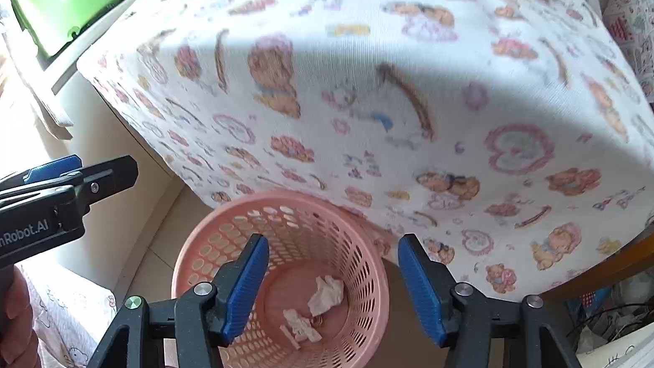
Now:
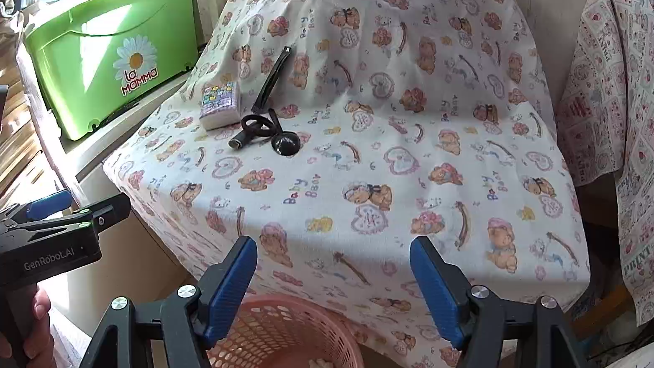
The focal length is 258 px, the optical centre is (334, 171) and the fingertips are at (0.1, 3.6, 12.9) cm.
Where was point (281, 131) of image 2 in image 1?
out of view
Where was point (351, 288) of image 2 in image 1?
[394, 152]
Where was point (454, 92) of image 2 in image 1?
out of view
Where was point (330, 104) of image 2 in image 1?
out of view
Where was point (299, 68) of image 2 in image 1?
out of view
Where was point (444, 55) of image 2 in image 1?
out of view
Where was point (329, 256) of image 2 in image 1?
[369, 71]
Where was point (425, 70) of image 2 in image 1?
out of view
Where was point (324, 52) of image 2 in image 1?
out of view
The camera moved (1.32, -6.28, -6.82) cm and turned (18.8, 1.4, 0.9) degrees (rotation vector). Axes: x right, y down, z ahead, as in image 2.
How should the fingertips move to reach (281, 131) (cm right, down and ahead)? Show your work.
In image 1: out of view, so can't triangulate
Depth ~ 28.5 cm
Right of the camera ~ -6.0 cm
Down from the camera ~ -4.5 cm
From the fingertips = (right, down, depth) - fingertips = (-6.0, -4.5, 28.5) - (0.1, 3.6, 12.9) = (-6.1, -8.1, 15.6) cm
Between the fingers? no
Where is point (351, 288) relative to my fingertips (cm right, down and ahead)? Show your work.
In image 1: (394, 152)
Lens distortion: too large to triangulate
Depth ~ 19.2 cm
Right of the camera ~ 1.4 cm
Down from the camera ~ 9.4 cm
From the fingertips = (right, down, depth) - fingertips = (1.4, 9.4, 19.2) - (0.1, 3.6, 12.9) = (1.3, 5.8, 6.3) cm
Between the fingers? no
